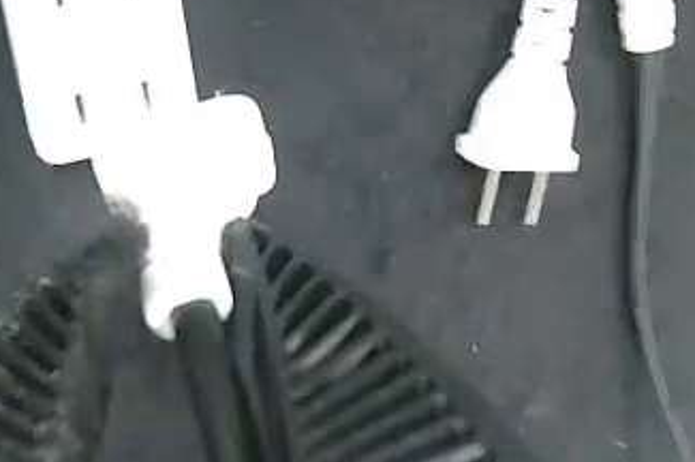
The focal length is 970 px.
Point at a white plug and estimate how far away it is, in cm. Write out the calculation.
Pixel: (522, 125)
Edges: (475, 108), (573, 107)
Apparent size = √((573 - 475)² + (108 - 107)²) = 98 px
Actual size ≈ 2.1 cm
Depth = focal length · actual size / apparent size = 970 · 2.1 / 98 = 20.8 cm
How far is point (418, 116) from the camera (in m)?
0.212
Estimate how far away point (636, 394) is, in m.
0.259
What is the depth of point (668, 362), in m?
0.260
